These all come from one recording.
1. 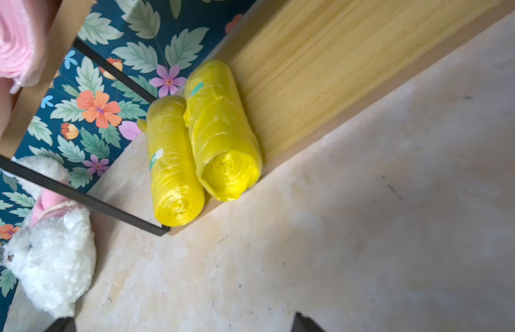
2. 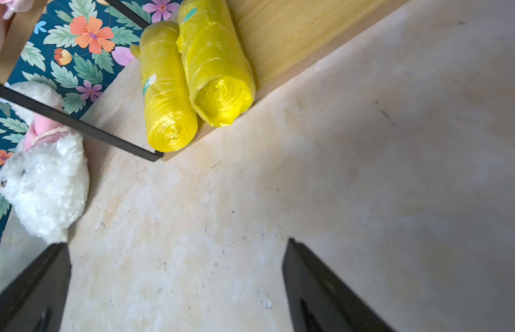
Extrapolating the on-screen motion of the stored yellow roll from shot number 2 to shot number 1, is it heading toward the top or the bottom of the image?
The bottom.
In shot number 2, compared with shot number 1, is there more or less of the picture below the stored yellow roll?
More.
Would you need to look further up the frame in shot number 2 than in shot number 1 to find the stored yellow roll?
Yes.
